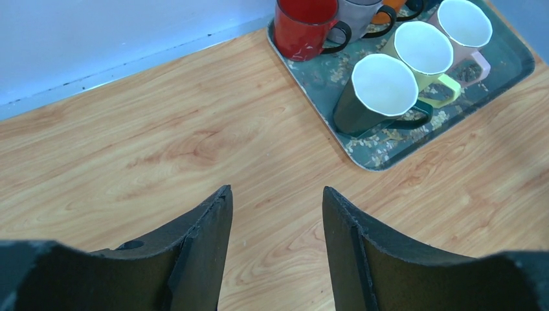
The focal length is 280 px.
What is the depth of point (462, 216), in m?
0.418
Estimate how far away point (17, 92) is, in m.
0.380
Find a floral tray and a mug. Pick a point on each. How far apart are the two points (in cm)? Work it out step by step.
Floral tray: at (321, 74), depth: about 45.5 cm
Mug: at (302, 41), depth: about 41.1 cm
Gap across the image: about 5.0 cm
Depth gap = 45.5 - 41.1 = 4.4 cm
Total distance = sqrt(gap across the image^2 + depth gap^2) = sqrt(5.0^2 + 4.4^2) = 6.7 cm
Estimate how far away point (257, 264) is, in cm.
35.4
